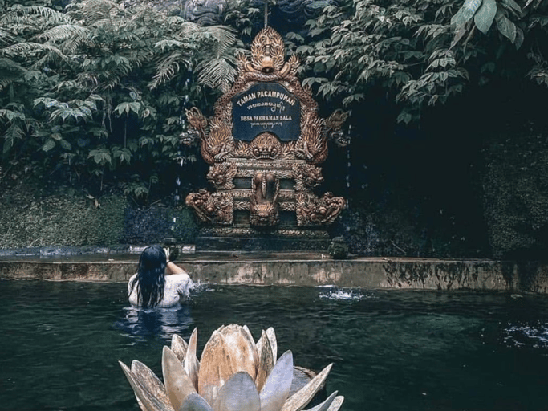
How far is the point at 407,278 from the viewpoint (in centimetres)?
880

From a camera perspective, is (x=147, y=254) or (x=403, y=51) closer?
(x=147, y=254)

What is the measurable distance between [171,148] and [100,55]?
2321mm

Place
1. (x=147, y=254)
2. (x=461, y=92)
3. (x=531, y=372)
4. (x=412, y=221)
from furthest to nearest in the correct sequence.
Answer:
(x=412, y=221)
(x=461, y=92)
(x=147, y=254)
(x=531, y=372)

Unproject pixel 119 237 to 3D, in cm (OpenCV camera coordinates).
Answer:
(-306, 63, 1177)

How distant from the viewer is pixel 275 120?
1164 cm

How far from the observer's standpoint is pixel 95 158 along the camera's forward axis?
11.6 meters

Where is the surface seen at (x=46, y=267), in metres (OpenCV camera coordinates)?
(-3.41, 0.93, 8.89)

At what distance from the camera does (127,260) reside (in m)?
9.42

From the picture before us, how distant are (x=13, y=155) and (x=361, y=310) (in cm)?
853

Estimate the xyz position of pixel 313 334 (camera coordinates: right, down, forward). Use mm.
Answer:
(381, 1251, 5802)

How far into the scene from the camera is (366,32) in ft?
35.9

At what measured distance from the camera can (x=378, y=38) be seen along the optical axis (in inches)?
413

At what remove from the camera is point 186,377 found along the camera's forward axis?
1712 mm

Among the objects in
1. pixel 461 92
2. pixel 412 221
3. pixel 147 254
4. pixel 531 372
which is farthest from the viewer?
pixel 412 221

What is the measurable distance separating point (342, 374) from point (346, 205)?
24.2 ft

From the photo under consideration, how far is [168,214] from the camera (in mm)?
12195

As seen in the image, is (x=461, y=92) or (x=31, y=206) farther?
(x=31, y=206)

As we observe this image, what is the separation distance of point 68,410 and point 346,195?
29.6 feet

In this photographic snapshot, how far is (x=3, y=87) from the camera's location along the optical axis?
1160 centimetres

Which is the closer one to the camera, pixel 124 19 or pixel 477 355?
pixel 477 355

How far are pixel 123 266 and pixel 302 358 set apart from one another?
4676 mm

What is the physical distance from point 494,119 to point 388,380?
6.35m
